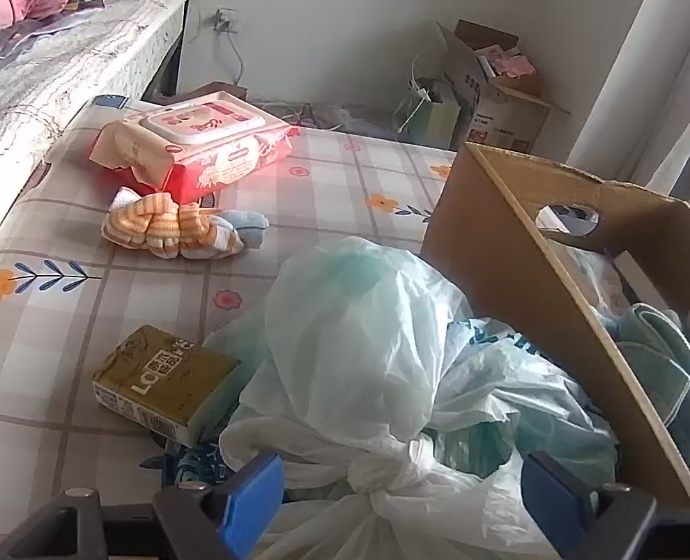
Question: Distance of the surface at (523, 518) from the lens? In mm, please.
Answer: ~172 millimetres

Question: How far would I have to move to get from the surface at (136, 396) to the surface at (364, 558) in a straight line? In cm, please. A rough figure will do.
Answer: ~15 centimetres

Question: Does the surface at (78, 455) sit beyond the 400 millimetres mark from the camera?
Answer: nope

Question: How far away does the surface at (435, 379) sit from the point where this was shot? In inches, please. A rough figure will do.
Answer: ~8 inches

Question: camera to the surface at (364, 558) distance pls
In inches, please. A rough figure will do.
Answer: ~7 inches

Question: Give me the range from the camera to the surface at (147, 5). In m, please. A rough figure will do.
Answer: ~0.94 metres

